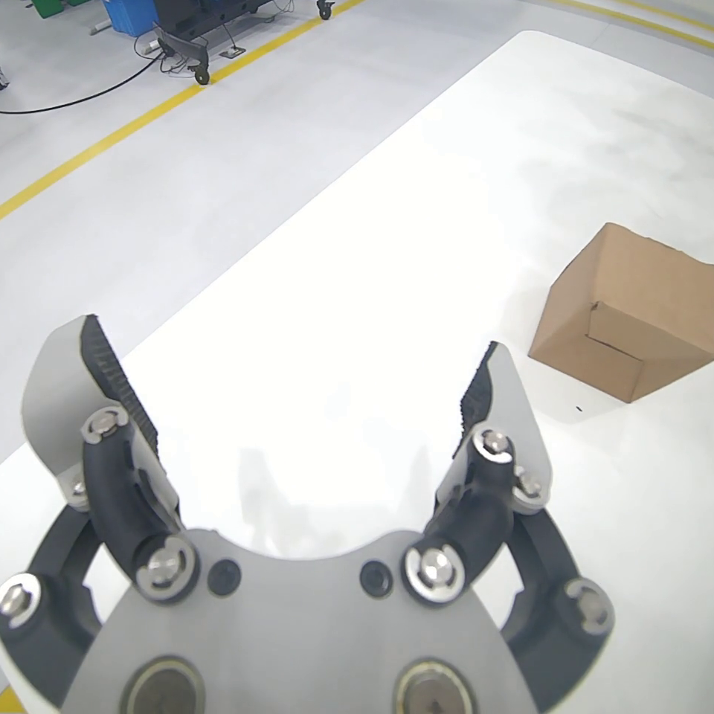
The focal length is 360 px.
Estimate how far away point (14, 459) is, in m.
0.247
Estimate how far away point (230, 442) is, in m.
0.251
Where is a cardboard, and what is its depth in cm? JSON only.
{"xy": [631, 314], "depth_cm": 21.2}
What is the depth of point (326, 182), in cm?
134.0
